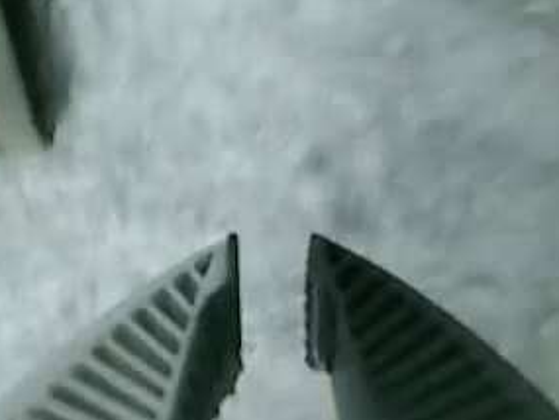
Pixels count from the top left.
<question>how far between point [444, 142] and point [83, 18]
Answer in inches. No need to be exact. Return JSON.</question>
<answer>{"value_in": 4}</answer>
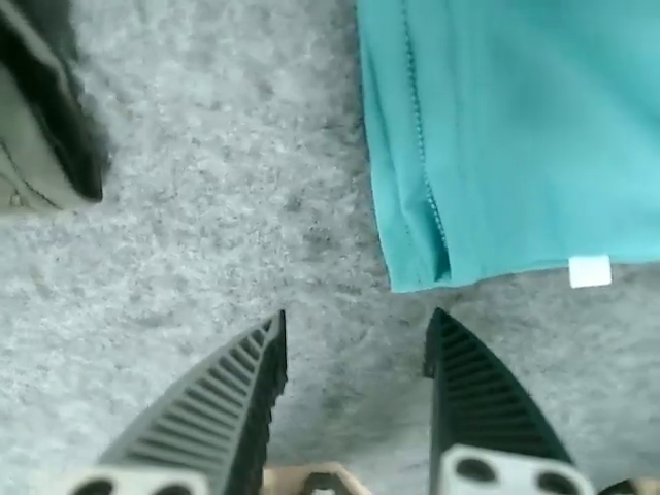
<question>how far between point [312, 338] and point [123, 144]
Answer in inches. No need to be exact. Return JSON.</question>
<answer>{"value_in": 4}</answer>
